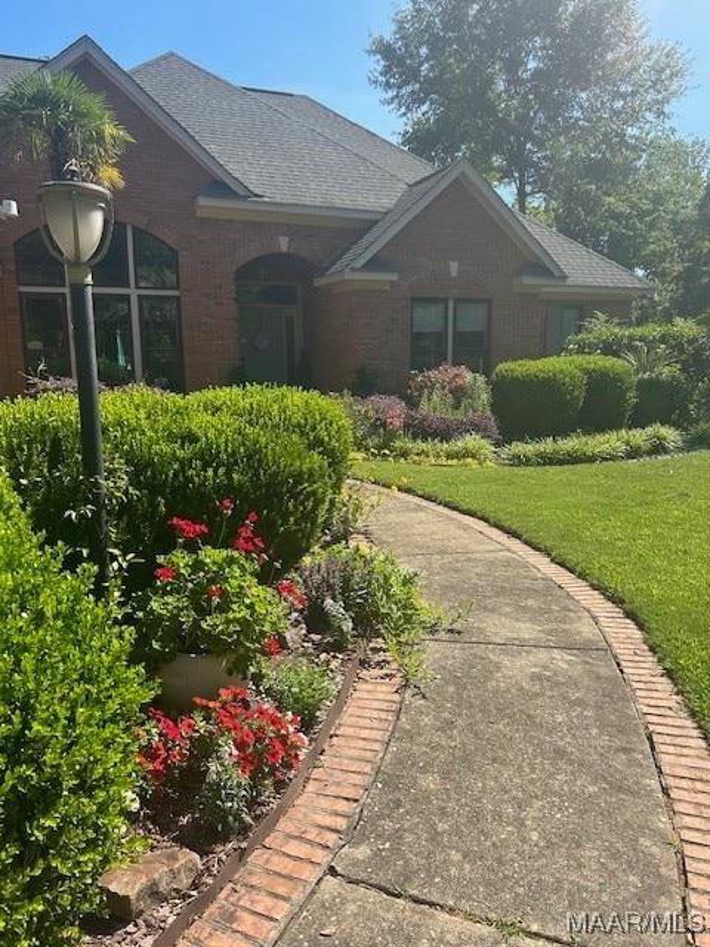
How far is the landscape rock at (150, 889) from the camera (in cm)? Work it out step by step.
Opposite edges: (104, 904), (199, 857)
True size ~ 35.0 cm
Size in pixels = sqrt((199 - 104)**2 + (904 - 857)**2) = 106 px
Focal length ~ 690 px
Distance = focal length * true size / size in pixels = 690 * 35.0 / 106 = 227.8 cm
